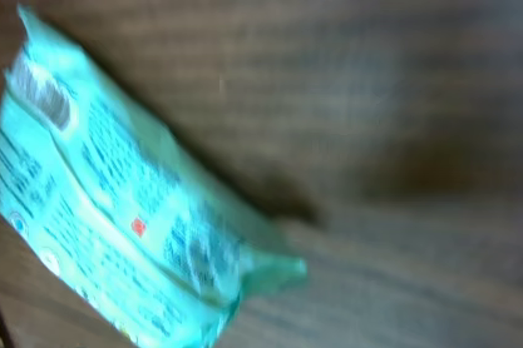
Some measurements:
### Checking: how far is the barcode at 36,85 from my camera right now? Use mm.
135

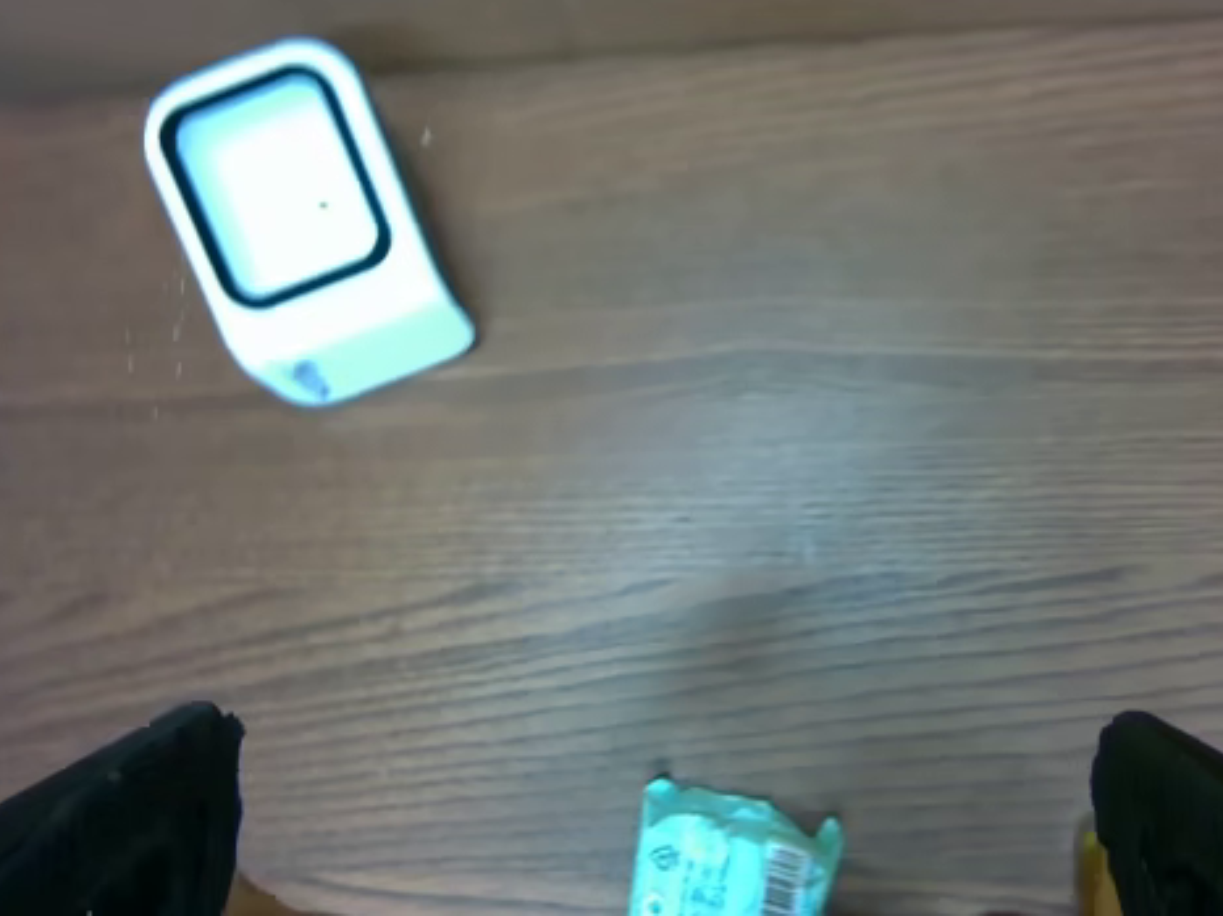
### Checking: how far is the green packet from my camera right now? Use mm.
326

